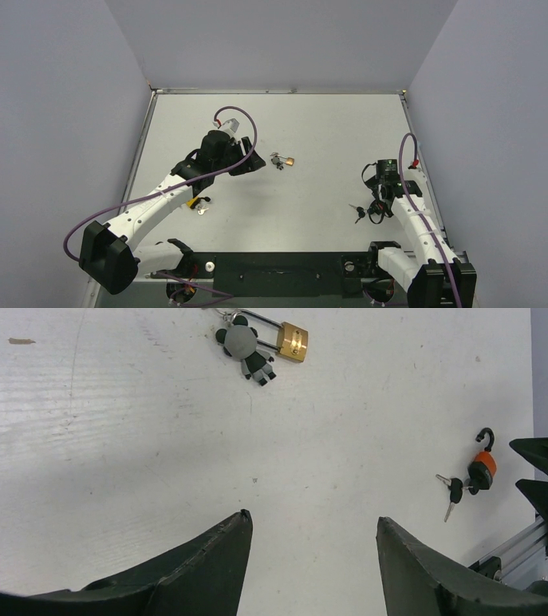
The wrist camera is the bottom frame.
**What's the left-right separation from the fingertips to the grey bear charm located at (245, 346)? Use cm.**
6.2 cm to the left

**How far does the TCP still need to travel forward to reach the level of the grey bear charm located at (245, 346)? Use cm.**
18.2 cm

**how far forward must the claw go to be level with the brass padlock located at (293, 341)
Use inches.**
8.5 in

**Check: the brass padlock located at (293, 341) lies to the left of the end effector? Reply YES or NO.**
YES

